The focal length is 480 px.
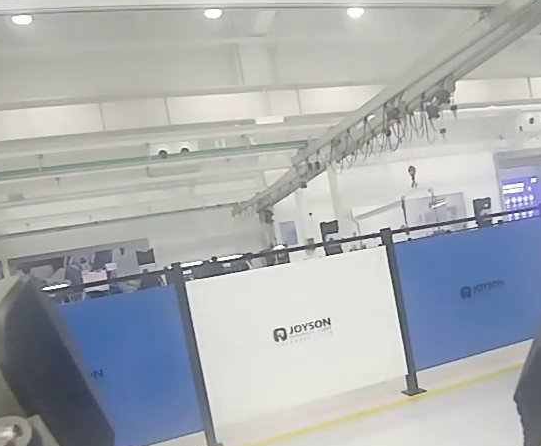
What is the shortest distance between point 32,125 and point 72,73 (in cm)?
69.9

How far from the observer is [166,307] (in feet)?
9.924

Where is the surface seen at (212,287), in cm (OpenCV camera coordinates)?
(-37.3, 41.6, 309.3)

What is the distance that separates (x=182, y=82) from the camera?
5625mm

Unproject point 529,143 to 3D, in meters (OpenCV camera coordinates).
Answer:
(3.067, -0.954, 5.591)

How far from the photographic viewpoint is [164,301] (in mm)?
3028

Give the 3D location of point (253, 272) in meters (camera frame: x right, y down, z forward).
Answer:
(-0.111, 0.327, 3.160)

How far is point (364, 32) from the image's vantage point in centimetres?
579.8

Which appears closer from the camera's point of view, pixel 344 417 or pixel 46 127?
pixel 344 417

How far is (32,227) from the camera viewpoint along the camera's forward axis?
17.247 ft

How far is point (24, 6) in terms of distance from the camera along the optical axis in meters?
4.242

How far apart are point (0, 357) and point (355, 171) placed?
624.1 centimetres

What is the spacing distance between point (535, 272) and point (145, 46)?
4491 millimetres

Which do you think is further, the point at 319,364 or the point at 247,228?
the point at 247,228

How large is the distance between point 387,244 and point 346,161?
10.331ft

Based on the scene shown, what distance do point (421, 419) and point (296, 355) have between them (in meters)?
0.912

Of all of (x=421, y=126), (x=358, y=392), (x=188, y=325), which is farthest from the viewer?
(x=421, y=126)

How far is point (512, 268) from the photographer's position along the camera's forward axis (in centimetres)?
348.9

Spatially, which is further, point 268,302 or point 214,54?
point 214,54

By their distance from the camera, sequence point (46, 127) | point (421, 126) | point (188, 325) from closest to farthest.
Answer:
1. point (188, 325)
2. point (46, 127)
3. point (421, 126)

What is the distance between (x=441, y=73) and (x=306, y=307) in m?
3.638

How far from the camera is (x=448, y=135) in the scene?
235.93 inches

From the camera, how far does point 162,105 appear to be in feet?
18.866
